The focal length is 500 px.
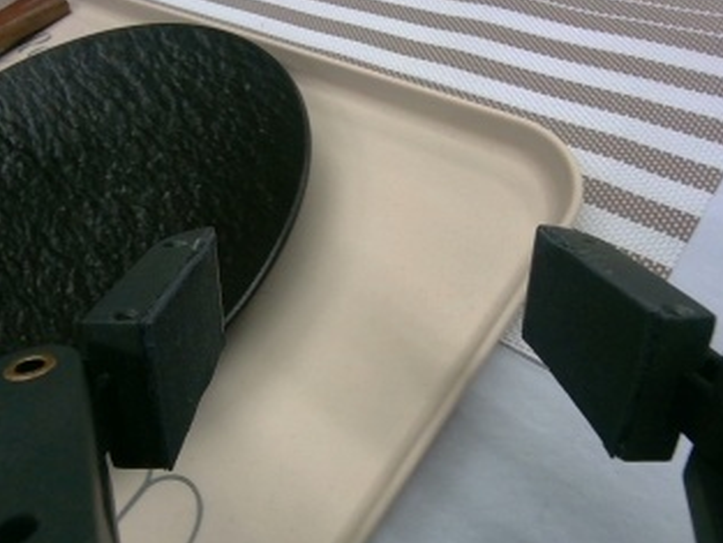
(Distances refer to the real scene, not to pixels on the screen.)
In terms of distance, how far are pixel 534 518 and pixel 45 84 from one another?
265 millimetres

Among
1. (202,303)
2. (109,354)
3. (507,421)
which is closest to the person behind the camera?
(109,354)

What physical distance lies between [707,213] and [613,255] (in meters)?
0.10

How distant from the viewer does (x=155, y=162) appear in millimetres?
203

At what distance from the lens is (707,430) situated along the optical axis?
0.234ft

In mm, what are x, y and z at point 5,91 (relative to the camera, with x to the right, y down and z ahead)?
(-169, -86, 230)

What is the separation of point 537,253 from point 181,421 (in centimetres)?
7.4

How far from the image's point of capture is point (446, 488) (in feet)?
0.43

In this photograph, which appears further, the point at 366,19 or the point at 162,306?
the point at 366,19

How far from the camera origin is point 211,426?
148 mm

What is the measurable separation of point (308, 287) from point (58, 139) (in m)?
0.14

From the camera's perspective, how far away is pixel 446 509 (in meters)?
0.13

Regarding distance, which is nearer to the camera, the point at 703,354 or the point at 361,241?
the point at 703,354

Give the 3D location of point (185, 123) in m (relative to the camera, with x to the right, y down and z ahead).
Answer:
(-0.074, -0.062, 0.207)

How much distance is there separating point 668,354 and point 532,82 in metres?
0.17

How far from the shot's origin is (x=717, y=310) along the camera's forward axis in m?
0.14

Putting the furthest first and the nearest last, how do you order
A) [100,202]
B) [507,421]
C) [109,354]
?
1. [100,202]
2. [507,421]
3. [109,354]

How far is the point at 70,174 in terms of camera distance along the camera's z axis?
0.681 ft

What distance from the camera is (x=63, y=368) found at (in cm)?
6.7

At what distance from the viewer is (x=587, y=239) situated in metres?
0.10

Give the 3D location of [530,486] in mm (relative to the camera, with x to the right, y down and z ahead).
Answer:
(42, 54, 128)

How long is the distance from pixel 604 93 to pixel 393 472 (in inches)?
6.45

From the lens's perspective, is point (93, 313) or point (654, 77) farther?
point (654, 77)
